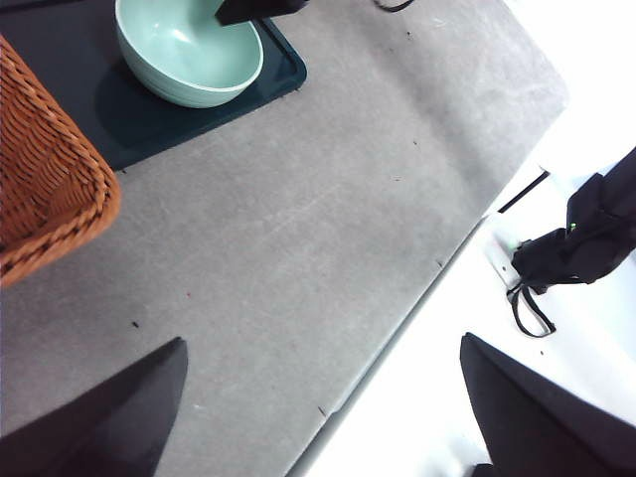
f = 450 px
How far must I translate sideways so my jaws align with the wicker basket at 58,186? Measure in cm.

left: 17.5

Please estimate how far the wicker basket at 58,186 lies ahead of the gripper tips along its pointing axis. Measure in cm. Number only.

18.4

